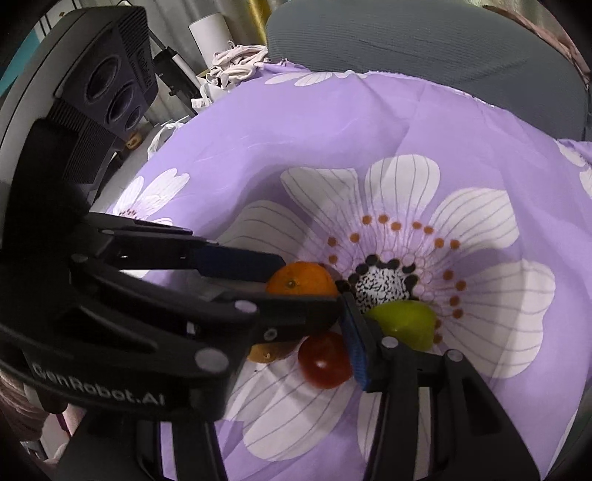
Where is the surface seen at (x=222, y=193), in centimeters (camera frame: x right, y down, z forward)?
(-7.2, -4.8, 20.9)

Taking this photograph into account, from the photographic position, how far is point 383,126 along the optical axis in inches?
7.98

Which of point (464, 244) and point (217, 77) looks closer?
point (464, 244)

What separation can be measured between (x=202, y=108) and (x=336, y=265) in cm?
87.2

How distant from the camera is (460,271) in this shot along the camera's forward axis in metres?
0.105

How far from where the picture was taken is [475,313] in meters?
0.096

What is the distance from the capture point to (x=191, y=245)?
11.9 centimetres

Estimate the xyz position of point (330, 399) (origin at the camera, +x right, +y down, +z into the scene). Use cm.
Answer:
(1.9, 9.2, 11.0)

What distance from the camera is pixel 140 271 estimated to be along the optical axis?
18.2 cm

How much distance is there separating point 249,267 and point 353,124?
0.188 m

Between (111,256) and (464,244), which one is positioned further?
(464,244)

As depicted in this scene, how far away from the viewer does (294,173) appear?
0.175 metres

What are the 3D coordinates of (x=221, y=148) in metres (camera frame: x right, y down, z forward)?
(-0.099, -0.121, 0.264)

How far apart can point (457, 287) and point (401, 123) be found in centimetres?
19.3

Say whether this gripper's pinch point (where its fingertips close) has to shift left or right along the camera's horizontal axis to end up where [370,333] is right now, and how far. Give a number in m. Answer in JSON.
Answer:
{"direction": "right", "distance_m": 0.028}

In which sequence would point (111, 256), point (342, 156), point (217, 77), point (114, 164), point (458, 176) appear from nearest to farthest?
point (111, 256), point (458, 176), point (342, 156), point (217, 77), point (114, 164)

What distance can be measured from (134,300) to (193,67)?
1.519 m

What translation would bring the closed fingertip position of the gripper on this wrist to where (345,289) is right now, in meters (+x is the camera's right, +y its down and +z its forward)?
(0.029, -0.007, 0.009)

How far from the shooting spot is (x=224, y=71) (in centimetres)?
43.7

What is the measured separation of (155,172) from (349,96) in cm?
30.6

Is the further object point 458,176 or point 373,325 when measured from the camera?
point 458,176

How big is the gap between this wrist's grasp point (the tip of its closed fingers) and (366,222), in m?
0.063

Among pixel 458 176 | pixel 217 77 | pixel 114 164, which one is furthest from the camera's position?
pixel 114 164

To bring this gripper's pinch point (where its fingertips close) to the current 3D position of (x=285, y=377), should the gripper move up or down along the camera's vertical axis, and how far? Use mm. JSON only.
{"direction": "down", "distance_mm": 47}

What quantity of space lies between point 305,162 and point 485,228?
0.162 m

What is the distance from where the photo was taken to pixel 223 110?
1.133 ft

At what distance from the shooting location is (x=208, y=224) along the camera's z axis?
0.615 feet
